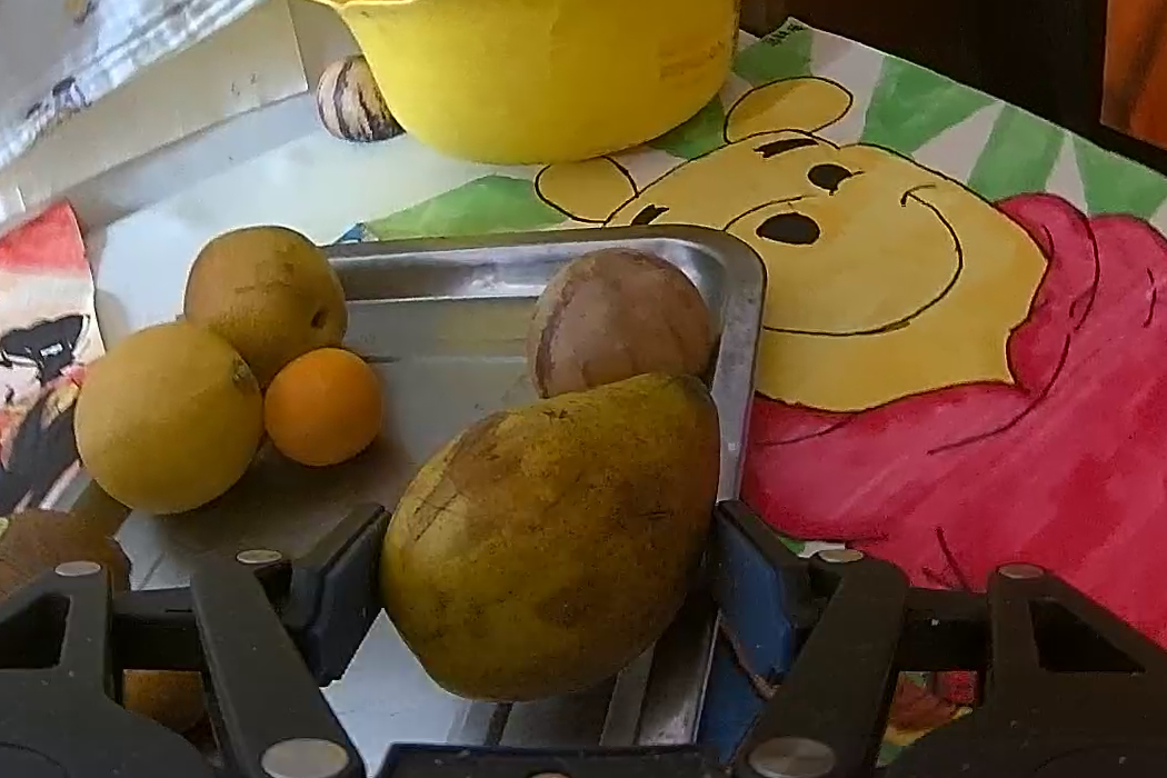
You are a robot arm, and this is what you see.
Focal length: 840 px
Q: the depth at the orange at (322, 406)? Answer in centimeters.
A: Approximately 22.2 cm.
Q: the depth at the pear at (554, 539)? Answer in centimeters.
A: Approximately 11.4 cm.
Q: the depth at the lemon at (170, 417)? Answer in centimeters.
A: Approximately 20.6 cm.
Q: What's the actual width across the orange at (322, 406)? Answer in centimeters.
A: 3.5 cm or so.
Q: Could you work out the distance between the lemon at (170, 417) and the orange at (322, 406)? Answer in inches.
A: It's about 1.7 in.
